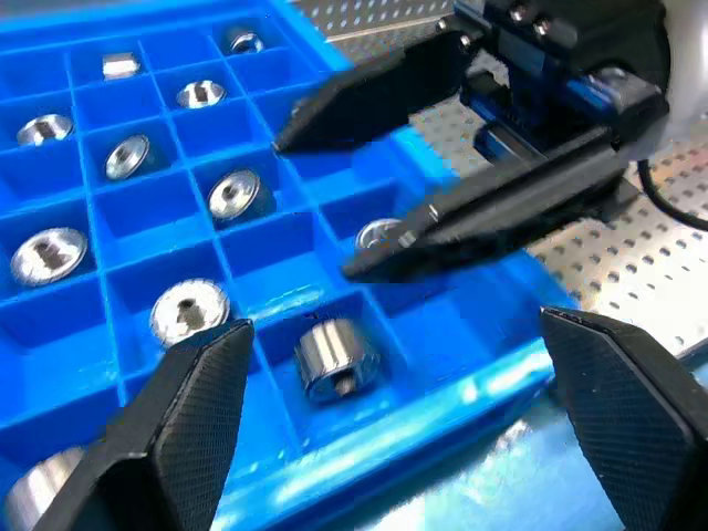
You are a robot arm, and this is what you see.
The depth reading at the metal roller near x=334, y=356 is 197 mm.
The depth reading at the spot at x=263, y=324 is 200 mm.
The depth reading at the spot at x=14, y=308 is 199 mm.
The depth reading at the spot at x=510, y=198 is 117 mm.
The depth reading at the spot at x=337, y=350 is 199 mm.
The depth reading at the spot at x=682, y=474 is 61 mm.
